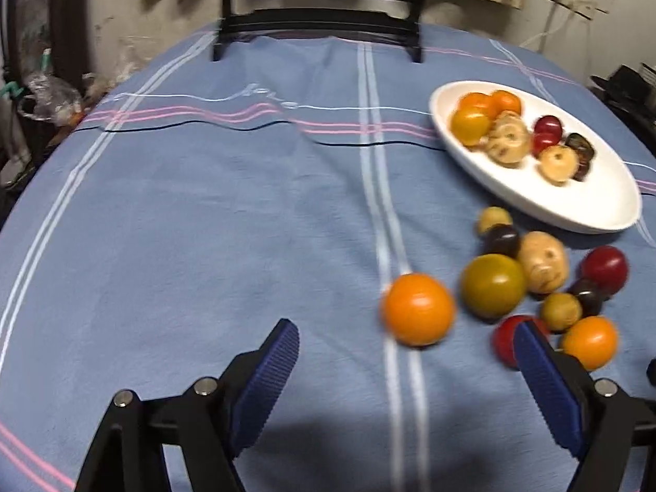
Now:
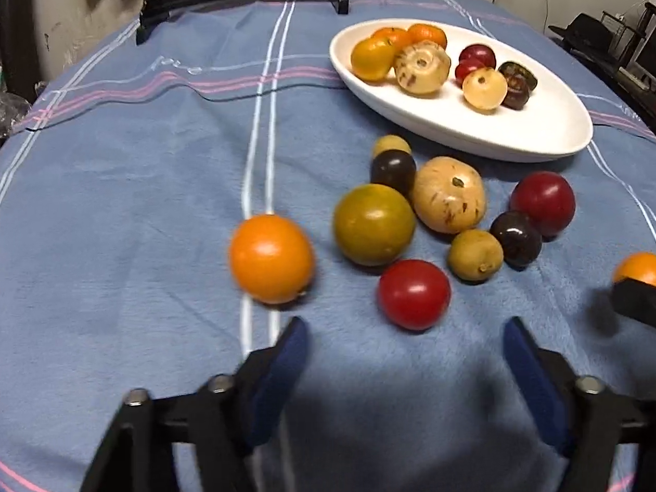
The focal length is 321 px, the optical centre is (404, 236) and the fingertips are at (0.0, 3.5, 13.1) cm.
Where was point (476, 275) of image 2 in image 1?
[561, 327]
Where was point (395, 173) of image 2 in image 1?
[508, 245]
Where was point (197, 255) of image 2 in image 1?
[338, 298]
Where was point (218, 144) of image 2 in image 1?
[345, 195]
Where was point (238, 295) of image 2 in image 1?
[382, 336]
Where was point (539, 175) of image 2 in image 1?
[604, 248]
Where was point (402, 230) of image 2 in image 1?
[518, 294]
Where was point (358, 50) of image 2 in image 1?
[457, 118]
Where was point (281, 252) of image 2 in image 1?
[432, 307]
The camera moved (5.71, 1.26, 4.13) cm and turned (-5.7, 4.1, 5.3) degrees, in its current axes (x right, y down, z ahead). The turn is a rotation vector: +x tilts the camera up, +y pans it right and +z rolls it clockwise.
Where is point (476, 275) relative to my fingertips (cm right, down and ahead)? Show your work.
In image 1: (561, 327)
Lens distortion: too large to triangulate
Depth: about 15.4 cm
Right of the camera = (x - centre x) * depth / focal length = (476 - 404) * 15.4 / 321 = 3.5 cm
Down from the camera = (y - centre y) * depth / focal length = (275 - 236) * 15.4 / 321 = 1.9 cm
Offset = (right, down, depth) - fingertips = (3.5, 1.9, 15.4) - (0.0, 3.5, 13.1) = (3.5, -1.6, 2.3) cm
Between the fingers? no
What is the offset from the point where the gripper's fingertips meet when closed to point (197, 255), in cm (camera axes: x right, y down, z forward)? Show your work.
In image 1: (338, 298)
Lens distortion: too large to triangulate
Depth: about 13.9 cm
Right of the camera: about -10.6 cm
Down from the camera: about 1.0 cm
Offset = (right, down, depth) - fingertips = (-10.6, 1.0, 13.9) - (0.0, 3.5, 13.1) = (-10.6, -2.5, 0.8) cm
Between the fingers? no
